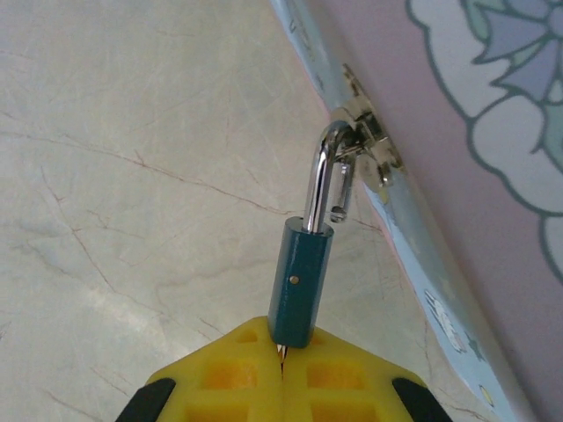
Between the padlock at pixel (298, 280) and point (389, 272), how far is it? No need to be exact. ~60 mm
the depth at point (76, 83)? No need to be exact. ~143 mm
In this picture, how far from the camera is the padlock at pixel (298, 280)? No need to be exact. ~74 mm
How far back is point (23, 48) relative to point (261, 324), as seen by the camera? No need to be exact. ~59 mm
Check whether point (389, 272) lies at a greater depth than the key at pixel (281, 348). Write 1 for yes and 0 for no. 1
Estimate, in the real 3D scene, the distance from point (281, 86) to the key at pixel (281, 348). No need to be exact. ~95 mm
